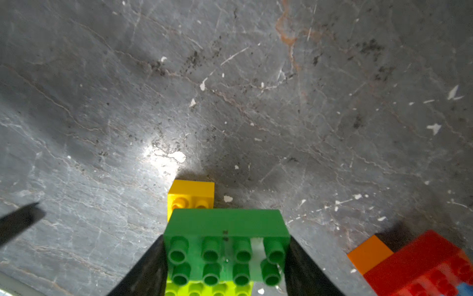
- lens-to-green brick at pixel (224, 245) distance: 89 mm.
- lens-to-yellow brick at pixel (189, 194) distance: 113 mm.
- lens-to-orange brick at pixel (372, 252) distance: 151 mm.
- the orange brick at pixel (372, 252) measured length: 32 mm.
